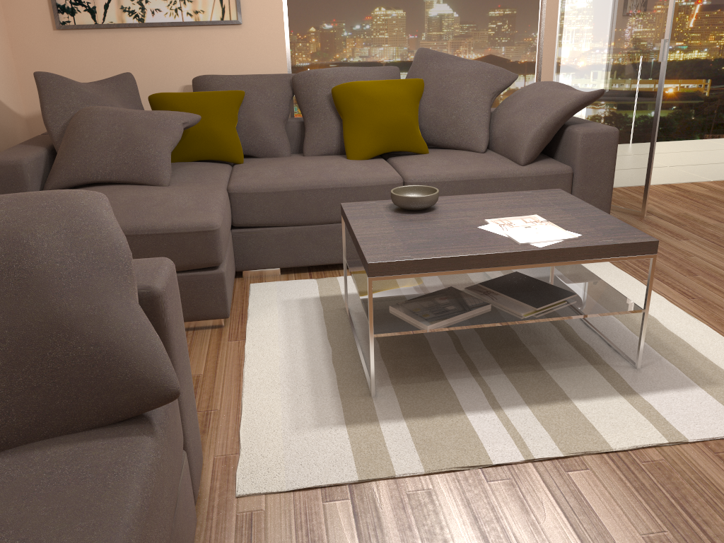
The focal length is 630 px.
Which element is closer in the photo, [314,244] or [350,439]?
[350,439]

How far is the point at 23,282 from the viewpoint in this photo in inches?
51.5

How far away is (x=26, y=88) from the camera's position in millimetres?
4442

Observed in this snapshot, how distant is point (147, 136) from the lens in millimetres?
3402

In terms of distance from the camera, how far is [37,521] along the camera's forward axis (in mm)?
1064

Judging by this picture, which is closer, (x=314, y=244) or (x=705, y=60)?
(x=314, y=244)

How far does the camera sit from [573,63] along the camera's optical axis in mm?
4791

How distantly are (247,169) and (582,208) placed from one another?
201 centimetres

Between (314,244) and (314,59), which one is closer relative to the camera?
(314,244)

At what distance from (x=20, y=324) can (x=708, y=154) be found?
7028 millimetres

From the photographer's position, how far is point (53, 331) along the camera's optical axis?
1.30 metres

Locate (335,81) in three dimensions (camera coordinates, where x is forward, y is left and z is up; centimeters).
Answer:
(416, 18, 126)

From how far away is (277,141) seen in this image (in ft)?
13.8

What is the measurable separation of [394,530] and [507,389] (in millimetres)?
852

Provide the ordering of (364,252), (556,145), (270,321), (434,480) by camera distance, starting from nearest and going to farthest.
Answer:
(434,480), (364,252), (270,321), (556,145)

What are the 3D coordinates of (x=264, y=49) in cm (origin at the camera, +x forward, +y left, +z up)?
(458, 72, 162)

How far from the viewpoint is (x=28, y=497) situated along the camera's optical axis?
43.9 inches

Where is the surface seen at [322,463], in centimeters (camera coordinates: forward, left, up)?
(205, 13, -63)

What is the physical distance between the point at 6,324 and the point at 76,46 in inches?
149

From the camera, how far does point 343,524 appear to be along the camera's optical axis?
5.93 ft

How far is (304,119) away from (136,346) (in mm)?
3110

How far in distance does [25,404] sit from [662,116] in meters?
9.21

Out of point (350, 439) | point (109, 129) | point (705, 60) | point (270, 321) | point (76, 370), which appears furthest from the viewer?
point (705, 60)
